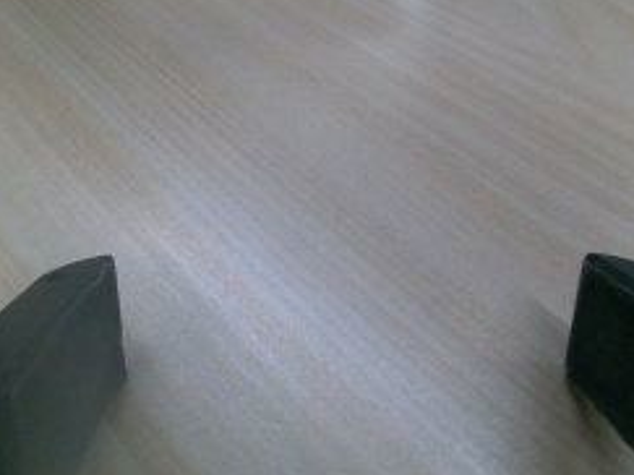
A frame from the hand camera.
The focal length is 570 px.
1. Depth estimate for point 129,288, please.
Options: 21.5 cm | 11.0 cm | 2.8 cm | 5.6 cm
11.0 cm
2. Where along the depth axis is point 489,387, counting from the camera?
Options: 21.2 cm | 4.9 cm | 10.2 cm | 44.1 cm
10.2 cm
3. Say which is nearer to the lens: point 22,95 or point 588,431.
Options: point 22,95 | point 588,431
point 588,431
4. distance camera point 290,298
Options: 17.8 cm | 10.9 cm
10.9 cm
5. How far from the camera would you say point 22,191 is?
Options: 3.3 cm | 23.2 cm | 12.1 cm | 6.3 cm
12.1 cm
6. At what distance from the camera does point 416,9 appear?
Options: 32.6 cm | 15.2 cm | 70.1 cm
15.2 cm
